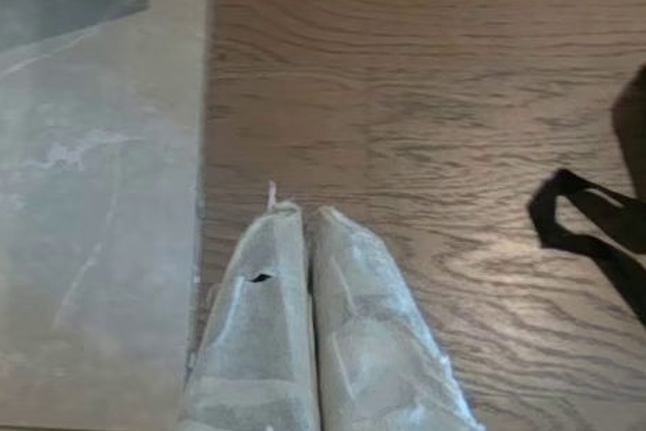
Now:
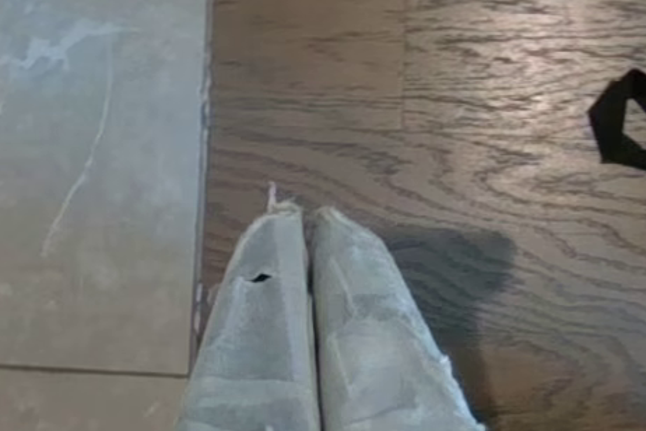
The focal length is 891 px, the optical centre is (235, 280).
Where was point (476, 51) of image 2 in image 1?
[428, 156]
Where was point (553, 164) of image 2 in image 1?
[499, 249]
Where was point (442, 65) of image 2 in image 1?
[400, 168]
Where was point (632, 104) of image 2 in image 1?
[562, 199]
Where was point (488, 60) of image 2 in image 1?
[439, 164]
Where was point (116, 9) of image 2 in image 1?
[124, 122]
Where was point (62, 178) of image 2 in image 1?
[73, 260]
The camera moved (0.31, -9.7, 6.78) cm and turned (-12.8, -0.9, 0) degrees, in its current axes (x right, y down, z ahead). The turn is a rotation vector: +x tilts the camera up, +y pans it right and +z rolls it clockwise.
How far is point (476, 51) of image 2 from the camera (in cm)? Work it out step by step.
Same point in image 1: (428, 156)
Lens distortion: small
Without the rotation = (428, 156) rotated by (12.8, 0.9, 0) degrees = (455, -58)
Shift in y = -58 - 51 = -109 px
Pixels from centre = -58 - 280 = -338 px
Depth = (focal length × move down - pixels from centre × move ahead) / shift = (891 × (-9.7) - (-338) × 6.78) / (-109) = (-8642.7 - (-2291.64)) / (-109) = -6351.06 / (-109) = 58.3 cm
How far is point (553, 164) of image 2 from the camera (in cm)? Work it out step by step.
Same point in image 1: (499, 249)
Lens distortion: small
Without the rotation = (499, 249) rotated by (12.8, 0.9, 0) degrees = (524, 44)
Shift in y = 44 - 164 = -120 px
Pixels from centre = 44 - 280 = -236 px
Depth = (focal length × move down - pixels from centre × move ahead) / shift = (891 × (-9.7) - (-236) × 6.78) / (-120) = (-8642.7 - (-1600.08)) / (-120) = -7042.62 / (-120) = 58.7 cm
